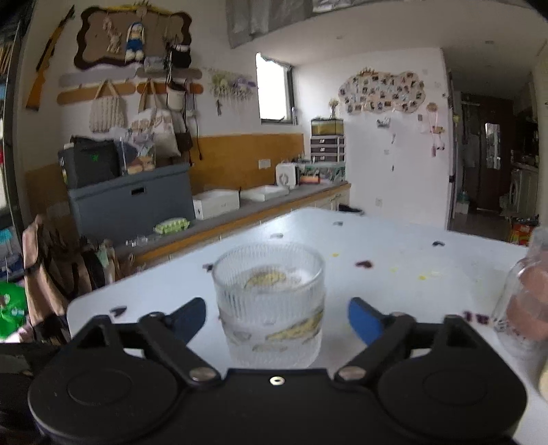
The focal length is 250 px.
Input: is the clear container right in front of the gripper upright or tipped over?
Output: it's standing upright.
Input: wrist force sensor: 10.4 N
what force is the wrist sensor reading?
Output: the wrist sensor reads 10.4 N.
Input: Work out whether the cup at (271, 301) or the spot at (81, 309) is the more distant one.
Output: Farther: the spot at (81, 309)
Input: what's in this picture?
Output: a clear round container sits on a white table in front of a black gripper, with a counter, hanging bags and wall decorations in the room behind.
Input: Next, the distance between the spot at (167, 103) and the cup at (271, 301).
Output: Roughly 193.5 centimeters.
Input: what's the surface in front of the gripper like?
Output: a smooth white tabletop
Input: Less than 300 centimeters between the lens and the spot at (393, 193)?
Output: yes
